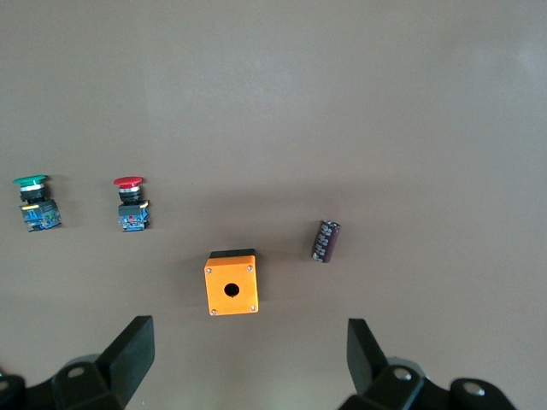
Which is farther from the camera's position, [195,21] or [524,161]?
[524,161]

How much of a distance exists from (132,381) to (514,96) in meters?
0.606

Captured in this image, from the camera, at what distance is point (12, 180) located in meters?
0.490

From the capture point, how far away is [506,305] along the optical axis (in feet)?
1.902

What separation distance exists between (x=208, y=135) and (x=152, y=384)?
448 mm

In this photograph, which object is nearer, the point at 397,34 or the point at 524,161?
the point at 397,34

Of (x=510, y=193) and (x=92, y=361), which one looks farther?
(x=510, y=193)

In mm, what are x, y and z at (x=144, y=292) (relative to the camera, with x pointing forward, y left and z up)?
(541, 216, -142)

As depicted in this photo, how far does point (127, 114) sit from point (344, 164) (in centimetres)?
32.8

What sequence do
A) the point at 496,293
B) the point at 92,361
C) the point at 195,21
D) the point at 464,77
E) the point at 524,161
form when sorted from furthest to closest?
the point at 496,293 → the point at 524,161 → the point at 464,77 → the point at 195,21 → the point at 92,361

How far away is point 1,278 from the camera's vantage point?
0.524 m

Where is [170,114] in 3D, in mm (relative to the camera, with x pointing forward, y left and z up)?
(480, 153, 133)

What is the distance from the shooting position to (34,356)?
0.557 m

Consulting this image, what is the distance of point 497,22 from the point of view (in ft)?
1.551

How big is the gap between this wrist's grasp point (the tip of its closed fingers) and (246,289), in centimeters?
32.3

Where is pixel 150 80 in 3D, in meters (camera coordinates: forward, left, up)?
(0.468, 0.178, 0.179)

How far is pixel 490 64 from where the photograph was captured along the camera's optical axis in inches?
19.11

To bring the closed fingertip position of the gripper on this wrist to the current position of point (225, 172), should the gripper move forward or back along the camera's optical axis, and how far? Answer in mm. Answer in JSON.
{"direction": "forward", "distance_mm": 339}

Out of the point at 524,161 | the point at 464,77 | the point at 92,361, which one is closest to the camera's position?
the point at 92,361

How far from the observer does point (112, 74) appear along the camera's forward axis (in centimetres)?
46.4

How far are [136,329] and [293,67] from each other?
42.8cm

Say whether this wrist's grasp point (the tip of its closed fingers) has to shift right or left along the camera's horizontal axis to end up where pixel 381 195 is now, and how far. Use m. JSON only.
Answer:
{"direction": "right", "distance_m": 0.178}

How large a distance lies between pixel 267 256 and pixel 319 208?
0.372ft

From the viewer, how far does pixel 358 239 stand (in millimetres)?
538

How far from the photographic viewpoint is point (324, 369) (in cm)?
59.2

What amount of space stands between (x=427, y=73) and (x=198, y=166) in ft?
1.202

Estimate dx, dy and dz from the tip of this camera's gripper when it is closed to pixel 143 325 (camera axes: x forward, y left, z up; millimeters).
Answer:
(-25, 45, 10)
